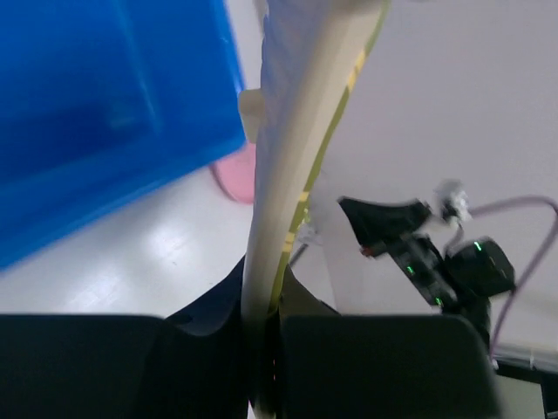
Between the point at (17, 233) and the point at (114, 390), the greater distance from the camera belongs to the point at (17, 233).
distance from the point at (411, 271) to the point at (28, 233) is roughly 443 millimetres
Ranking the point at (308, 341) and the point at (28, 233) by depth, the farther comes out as the point at (28, 233).
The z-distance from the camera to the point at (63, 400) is 29 millimetres.
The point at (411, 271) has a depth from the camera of 481 millimetres.
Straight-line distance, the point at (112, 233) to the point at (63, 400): 458 millimetres.
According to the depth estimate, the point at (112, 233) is 443 millimetres from the camera.
